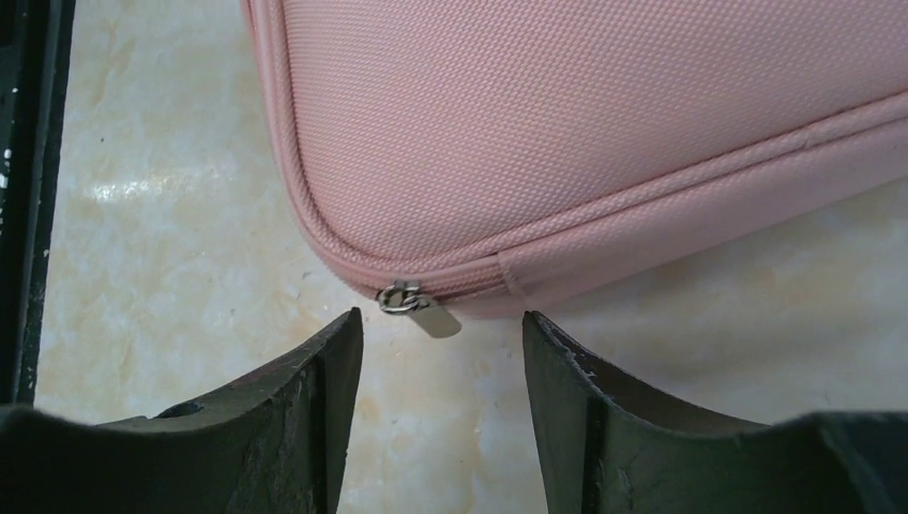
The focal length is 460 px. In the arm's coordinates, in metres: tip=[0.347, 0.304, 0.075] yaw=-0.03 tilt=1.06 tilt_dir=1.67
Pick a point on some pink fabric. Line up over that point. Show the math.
Pink fabric: at (515, 138)
Going straight down, the gripper lands at: (442, 324)
Error right in the picture: about 0.029 m
Error up in the picture: about 0.040 m
Picture right, in the arm's axes = (cos(yaw), sin(yaw)) = (cos(-0.03), sin(-0.03)) = (1.000, -0.030)
Picture up, in the arm's axes = (-sin(yaw), cos(yaw)) = (0.030, 1.000)
Move = error right * picture right + error up * picture up = 0.029 * (1.000, -0.030) + 0.040 * (0.030, 1.000) = (0.030, 0.039) m
Target = tip + move = (0.347, 0.304) + (0.030, 0.039) = (0.377, 0.343) m
Distance to move = sqrt(0.030^2 + 0.039^2) = 0.049 m
Lined up before the move (within 0.02 m)? 0.049 >= 0.02, so no
